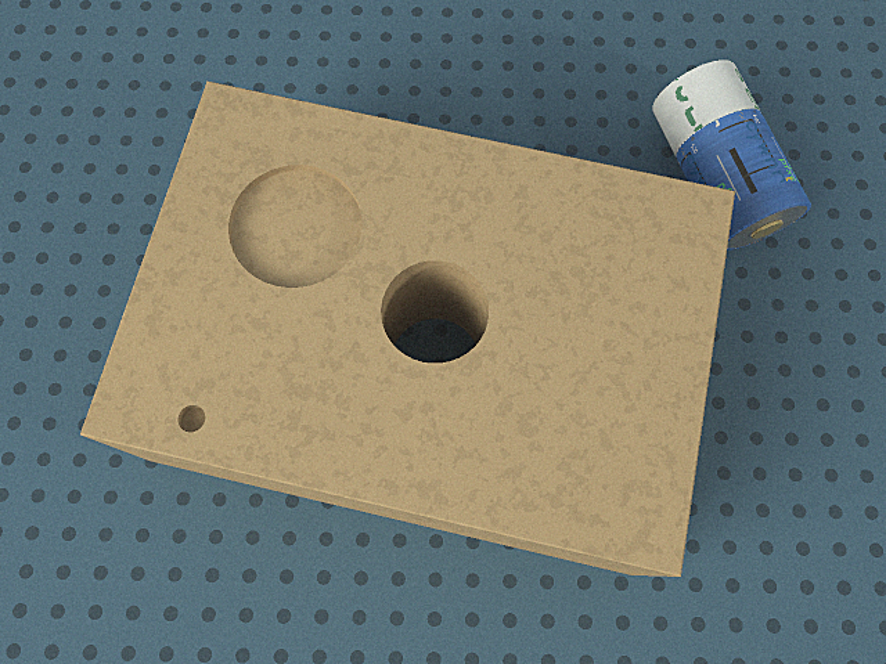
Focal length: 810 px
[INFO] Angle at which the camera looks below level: 74 deg
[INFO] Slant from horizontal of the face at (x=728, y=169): 37 deg
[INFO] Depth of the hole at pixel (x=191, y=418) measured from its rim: 0.5 cm
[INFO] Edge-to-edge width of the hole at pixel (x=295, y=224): 4.0 cm
